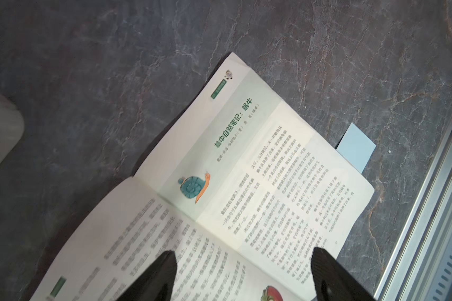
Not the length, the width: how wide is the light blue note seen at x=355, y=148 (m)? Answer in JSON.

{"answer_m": 0.052}

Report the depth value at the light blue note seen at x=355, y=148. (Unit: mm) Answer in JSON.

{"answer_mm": 250}

